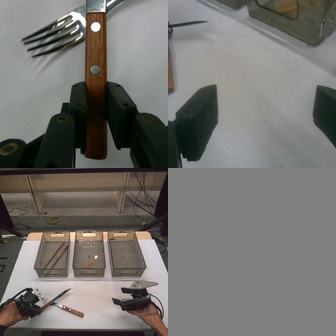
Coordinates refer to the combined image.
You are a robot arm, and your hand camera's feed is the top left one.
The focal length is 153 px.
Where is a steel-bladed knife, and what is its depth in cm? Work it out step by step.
Position in the image: (96, 87)
Opposite edges: (84, 79), (106, 79)
Size in pixels = 106 − 84 = 22 px
Actual size ≈ 1.3 cm
Distance = focal length × actual size / size in pixels = 153 × 1.3 / 22 = 9.0 cm
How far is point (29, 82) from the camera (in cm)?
11.9
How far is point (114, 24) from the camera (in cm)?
12.0
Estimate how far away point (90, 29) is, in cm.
8.6
